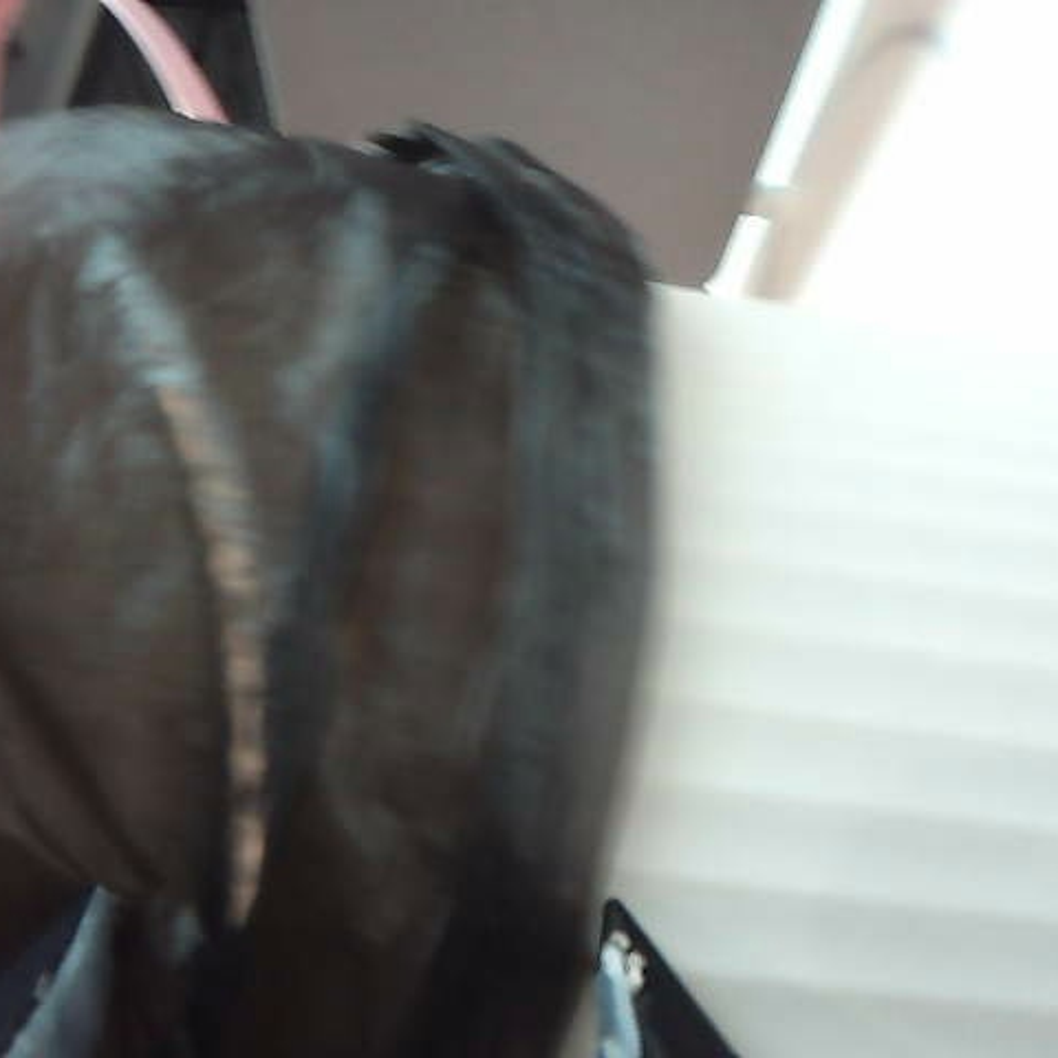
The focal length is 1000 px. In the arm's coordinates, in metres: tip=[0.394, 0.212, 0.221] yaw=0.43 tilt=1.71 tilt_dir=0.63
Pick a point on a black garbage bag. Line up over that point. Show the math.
Black garbage bag: pixel (170, 620)
Spot straight below the gripper: (438, 929)
Gap right in the image ≈ 0.016 m (measured in the arm's xy plane; from this camera angle, the point appears left of the landing spot)
Gap up in the image ≈ -0.020 m (measured in the arm's xy plane; from this camera angle, the point appears above the landing spot)
Image right, in the arm's axes = (cos(yaw), sin(yaw)) = (cos(0.43), sin(0.43)) = (0.909, 0.417)
Image up, in the arm's axes = (-sin(yaw), cos(yaw)) = (-0.417, 0.909)
Move = gap right × image right + gap up × image up = 0.016 × (0.909, 0.417) + (-0.020) × (-0.417, 0.909) = (0.023, -0.012) m
Target = tip + move = (0.394, 0.212) + (0.023, -0.012) = (0.417, 0.200) m
Length of the move = √(0.023² + (-0.012)²) = 0.026 m
Lined up before moving (within 0.02 m)? 0.026 ≥ 0.02, so no
